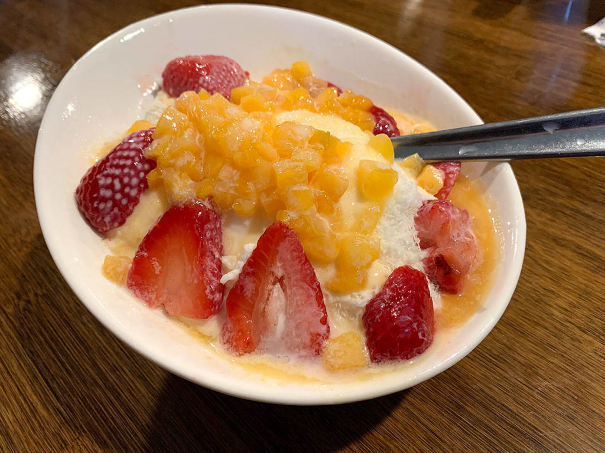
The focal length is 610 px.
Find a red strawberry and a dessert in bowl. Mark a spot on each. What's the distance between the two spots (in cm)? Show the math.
Red strawberry: pixel (276, 300), depth ≈ 17.6 cm
Dessert in bowl: pixel (270, 204), depth ≈ 18.3 cm
Gap across the image ≈ 2.8 cm
Depth gap = 18.3 - 17.6 = 0.7 cm
Distance = √(gap across the image² + depth gap²) = √(2.8² + 0.7²) = 2.9 cm
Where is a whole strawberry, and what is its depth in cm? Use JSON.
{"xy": [116, 183], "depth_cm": 19.1}
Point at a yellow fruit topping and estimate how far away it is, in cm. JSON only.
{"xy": [280, 165], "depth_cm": 18.0}
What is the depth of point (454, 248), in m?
0.19
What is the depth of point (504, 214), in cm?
20.2
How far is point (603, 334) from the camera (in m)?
0.21
